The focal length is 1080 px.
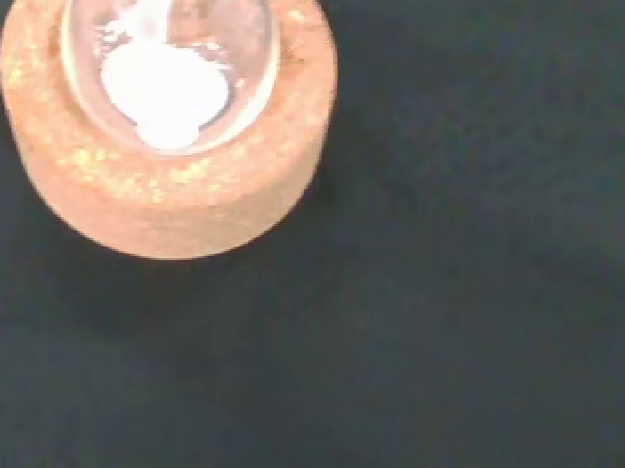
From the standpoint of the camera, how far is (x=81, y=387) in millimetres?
251

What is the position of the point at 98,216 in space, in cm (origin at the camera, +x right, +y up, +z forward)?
(-5.0, 0.4, 25.1)

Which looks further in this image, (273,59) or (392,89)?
(392,89)

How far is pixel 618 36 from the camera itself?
0.31m

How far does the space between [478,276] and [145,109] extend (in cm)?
9.5

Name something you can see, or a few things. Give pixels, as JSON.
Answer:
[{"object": "cork ring", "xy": [168, 171]}, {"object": "flask", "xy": [168, 45]}]

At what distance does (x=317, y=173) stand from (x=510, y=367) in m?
0.07

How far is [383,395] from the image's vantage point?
0.850 ft

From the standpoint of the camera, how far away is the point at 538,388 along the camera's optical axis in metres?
0.27

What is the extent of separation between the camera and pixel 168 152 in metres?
0.24

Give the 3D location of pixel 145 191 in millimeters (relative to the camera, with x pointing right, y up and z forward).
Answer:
(-37, 10, 240)

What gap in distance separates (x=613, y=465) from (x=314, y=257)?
0.09 metres

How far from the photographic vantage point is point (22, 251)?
263 millimetres

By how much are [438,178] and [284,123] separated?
55 mm

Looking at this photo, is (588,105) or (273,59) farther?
(588,105)

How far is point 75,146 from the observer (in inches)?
9.47

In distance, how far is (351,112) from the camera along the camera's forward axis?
29.1 centimetres
